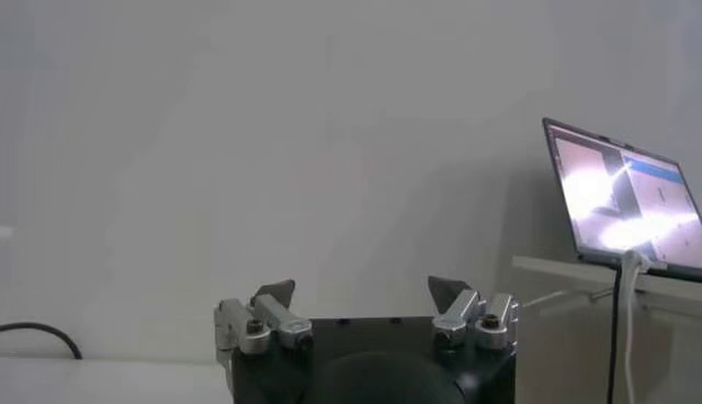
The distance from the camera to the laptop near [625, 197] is sixty-four centimetres.
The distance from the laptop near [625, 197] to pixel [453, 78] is thirty-seven centimetres.
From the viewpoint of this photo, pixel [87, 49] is forty-nine centimetres away.
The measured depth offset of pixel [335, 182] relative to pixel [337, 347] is forty-four centimetres.
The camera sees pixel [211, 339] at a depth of fifty-four centimetres.
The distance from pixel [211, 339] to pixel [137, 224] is twenty centimetres.
